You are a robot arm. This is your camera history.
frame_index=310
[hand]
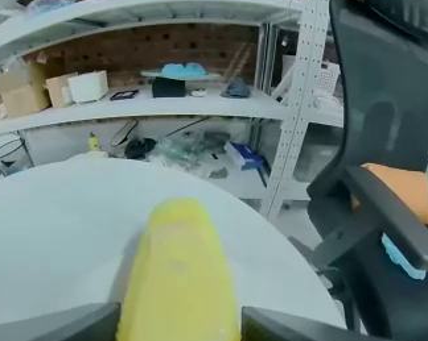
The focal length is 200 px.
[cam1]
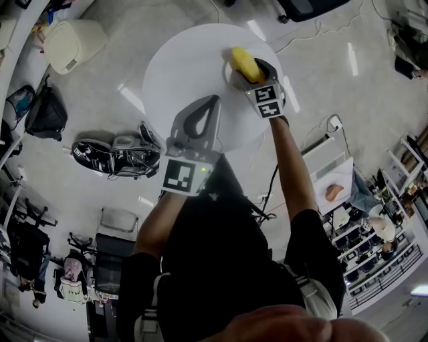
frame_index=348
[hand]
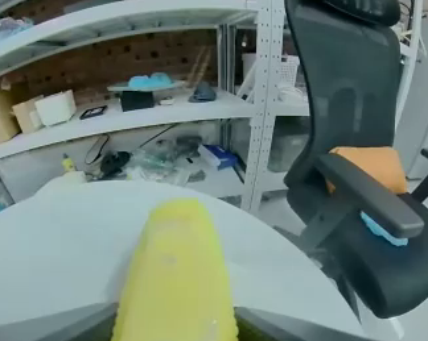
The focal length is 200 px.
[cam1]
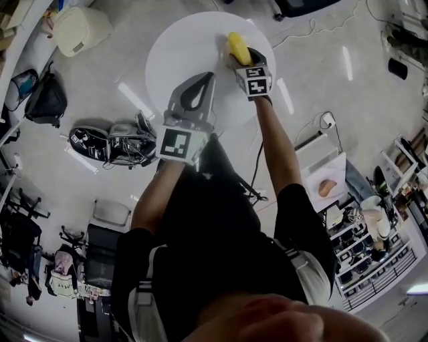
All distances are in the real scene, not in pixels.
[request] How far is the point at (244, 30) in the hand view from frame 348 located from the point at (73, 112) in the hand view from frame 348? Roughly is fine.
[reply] 1.1 m
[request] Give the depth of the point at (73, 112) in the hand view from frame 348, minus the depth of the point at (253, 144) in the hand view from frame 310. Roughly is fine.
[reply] -0.7 m
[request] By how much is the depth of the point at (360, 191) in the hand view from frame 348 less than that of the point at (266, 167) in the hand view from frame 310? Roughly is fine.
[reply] 1.0 m
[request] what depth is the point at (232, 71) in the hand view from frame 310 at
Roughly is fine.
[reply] 1.3 m
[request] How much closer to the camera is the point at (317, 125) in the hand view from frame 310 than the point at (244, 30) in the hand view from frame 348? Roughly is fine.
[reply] 0.2 m
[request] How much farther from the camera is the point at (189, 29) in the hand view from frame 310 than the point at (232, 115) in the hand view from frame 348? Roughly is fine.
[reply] 0.3 m
